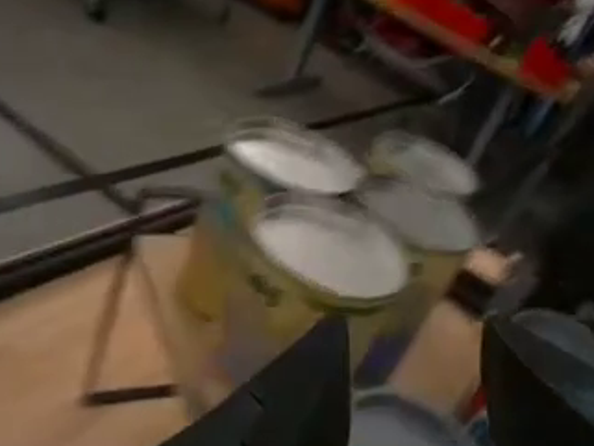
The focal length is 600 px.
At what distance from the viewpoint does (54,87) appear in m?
2.674

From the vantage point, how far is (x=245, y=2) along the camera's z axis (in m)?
4.672

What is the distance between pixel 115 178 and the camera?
226.1cm

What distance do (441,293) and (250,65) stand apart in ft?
11.797

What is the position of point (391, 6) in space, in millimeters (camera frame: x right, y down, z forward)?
(471, -1066, 2954)

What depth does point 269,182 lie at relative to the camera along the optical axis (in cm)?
26.9

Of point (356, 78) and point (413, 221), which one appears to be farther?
point (356, 78)

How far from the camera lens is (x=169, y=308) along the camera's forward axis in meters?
0.323

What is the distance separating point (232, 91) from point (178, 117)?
546mm

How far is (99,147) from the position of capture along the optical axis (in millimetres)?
2403

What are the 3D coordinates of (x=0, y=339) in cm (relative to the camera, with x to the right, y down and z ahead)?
(-21.1, 8.4, 45.5)

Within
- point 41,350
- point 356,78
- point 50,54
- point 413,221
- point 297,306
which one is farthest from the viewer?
point 356,78

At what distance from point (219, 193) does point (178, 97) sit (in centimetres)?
283.2

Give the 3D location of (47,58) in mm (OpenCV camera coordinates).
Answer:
(-1110, -738, 2874)

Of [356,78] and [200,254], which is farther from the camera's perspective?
[356,78]

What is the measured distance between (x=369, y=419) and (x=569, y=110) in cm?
271.4

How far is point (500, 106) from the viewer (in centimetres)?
298.8

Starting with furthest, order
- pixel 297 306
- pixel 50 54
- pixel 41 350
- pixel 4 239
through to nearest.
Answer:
pixel 50 54
pixel 4 239
pixel 41 350
pixel 297 306

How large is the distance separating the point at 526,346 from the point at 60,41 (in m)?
3.324

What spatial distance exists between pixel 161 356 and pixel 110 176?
1872mm

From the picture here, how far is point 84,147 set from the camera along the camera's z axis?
2.366 metres

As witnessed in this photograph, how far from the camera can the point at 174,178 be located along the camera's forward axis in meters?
2.402

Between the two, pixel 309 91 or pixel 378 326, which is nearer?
pixel 378 326
